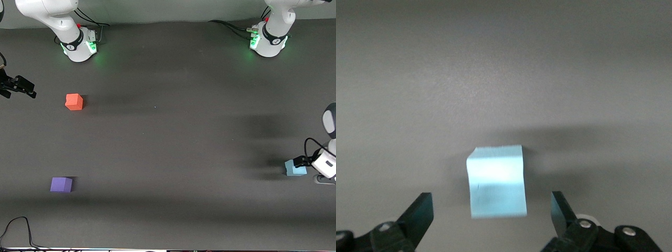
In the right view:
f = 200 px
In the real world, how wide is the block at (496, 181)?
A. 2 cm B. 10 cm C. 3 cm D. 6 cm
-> D
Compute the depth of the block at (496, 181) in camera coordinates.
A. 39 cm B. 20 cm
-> B
